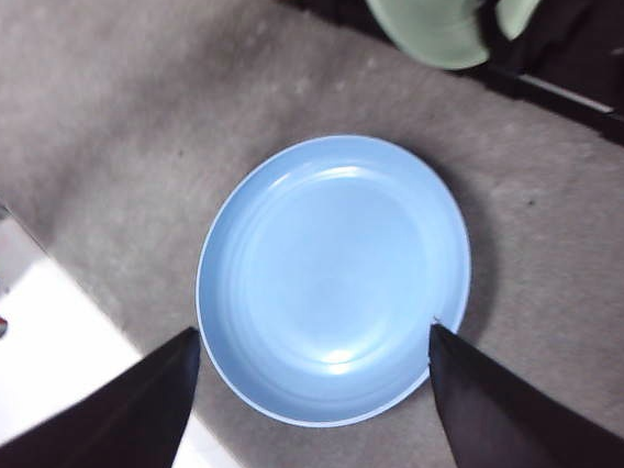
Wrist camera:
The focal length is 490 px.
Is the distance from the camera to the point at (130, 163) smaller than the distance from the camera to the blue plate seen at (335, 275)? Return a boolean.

False

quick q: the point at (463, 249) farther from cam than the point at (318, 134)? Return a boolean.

False

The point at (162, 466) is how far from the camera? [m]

The point at (162, 466) sits about 0.101 meters away.

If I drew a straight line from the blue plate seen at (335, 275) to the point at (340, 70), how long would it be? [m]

It's about 0.174 meters.

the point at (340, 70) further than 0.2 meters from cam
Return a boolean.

True

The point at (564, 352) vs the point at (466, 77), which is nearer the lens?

The point at (564, 352), by the look of it.

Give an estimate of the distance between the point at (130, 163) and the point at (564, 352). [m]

Roughly 0.398 meters.

